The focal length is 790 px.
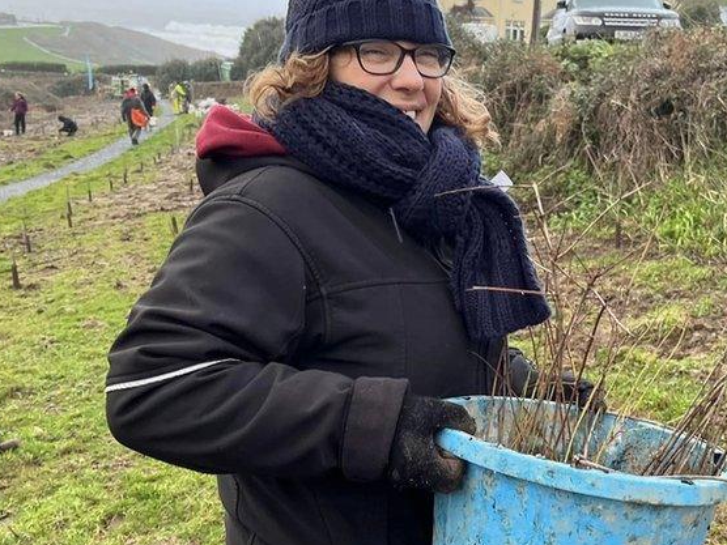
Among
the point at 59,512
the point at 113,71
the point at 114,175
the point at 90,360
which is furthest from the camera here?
the point at 113,71

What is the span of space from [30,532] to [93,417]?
4.43ft

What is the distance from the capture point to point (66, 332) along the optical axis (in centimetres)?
739

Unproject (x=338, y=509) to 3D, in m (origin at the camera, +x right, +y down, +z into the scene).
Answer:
(-0.04, 0.42, 1.43)

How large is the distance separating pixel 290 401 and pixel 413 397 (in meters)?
0.20

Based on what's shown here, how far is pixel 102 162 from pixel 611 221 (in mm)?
17647

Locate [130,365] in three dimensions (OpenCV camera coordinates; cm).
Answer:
(-36, 14, 128)

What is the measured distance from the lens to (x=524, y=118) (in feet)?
35.0

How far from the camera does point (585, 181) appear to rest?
9.15 metres

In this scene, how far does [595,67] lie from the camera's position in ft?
32.0

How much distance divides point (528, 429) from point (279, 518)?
483mm

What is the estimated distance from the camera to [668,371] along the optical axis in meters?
4.78

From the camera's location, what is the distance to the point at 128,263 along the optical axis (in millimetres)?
9810

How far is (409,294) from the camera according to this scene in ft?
4.77

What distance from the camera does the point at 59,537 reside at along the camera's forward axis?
13.7 ft

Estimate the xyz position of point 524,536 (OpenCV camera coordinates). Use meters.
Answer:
(0.25, 0.41, 1.22)

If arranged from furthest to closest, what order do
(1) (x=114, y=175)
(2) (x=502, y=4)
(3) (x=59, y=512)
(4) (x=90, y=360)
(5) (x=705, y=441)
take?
(2) (x=502, y=4), (1) (x=114, y=175), (4) (x=90, y=360), (3) (x=59, y=512), (5) (x=705, y=441)

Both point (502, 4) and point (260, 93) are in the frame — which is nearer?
point (260, 93)

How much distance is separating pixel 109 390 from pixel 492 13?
179ft

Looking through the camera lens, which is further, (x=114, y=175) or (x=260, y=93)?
(x=114, y=175)

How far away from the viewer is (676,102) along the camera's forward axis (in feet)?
26.5

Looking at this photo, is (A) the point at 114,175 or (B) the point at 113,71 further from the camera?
(B) the point at 113,71

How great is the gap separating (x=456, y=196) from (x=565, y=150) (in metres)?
8.51
